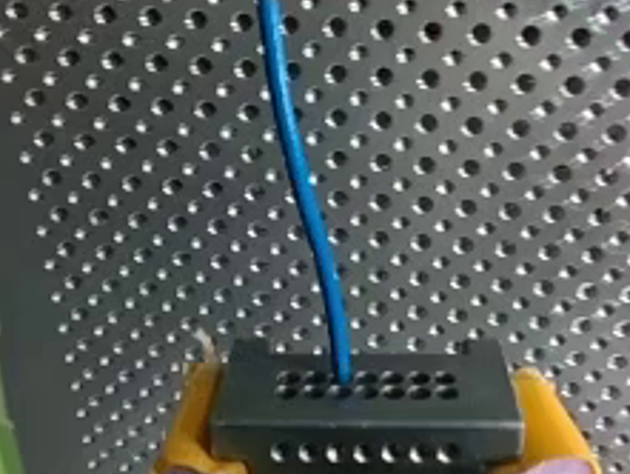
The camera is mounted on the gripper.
[request] Tell me the distance from the camera to the spot at pixel <189, 109>. Answer in cm. Roughly is fine. Don't use digits.
[reply] forty centimetres
[request] Tell me the distance from the camera to the spot at pixel <38, 461>. Answer in cm. Roughly is fine. Don't use digits.
[reply] fifty-three centimetres
[request] Tell me the distance from the camera to the spot at pixel <617, 24>. Answer in cm. Roughly is fine. Don't use digits.
[reply] thirty-four centimetres
